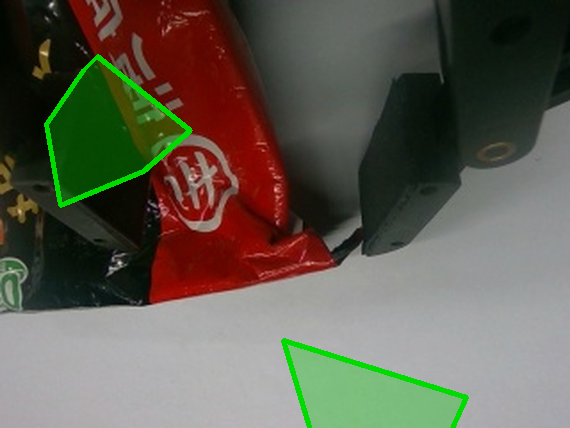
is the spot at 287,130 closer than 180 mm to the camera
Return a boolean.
True
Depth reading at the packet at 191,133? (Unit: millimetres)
About 90 mm
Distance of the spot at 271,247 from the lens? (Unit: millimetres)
About 88 mm
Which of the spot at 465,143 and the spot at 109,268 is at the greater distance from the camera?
The spot at 109,268
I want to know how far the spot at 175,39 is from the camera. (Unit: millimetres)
About 81 mm
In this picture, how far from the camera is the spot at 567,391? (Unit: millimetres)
About 113 mm
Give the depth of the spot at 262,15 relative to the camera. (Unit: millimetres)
About 99 mm
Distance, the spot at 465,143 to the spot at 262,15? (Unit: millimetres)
About 62 mm
